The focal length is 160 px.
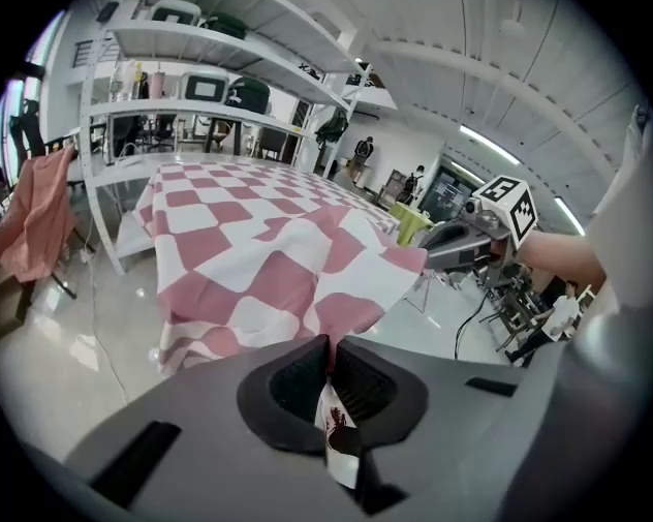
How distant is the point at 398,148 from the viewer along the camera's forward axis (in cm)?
383.2

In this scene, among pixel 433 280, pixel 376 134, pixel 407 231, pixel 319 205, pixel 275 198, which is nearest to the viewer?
pixel 275 198

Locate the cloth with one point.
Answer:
(274,253)

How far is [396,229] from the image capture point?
0.67 m

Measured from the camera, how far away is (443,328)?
139.6cm

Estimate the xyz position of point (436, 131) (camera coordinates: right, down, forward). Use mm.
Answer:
(3076, -3604, 3037)

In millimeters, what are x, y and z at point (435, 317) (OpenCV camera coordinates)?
(1218, 642, 1488)

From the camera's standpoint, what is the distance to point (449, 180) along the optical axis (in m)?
4.71

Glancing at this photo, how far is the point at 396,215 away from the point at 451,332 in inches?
60.23

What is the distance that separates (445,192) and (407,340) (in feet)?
21.44

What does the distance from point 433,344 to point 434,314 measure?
45.0cm

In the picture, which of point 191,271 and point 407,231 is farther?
point 407,231

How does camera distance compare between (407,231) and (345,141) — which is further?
(345,141)

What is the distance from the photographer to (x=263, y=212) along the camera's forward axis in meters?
0.29

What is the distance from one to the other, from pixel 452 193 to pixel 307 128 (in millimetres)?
6195

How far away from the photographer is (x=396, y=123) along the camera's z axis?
3.46 m

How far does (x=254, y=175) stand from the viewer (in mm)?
472

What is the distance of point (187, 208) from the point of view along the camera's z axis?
0.693 feet
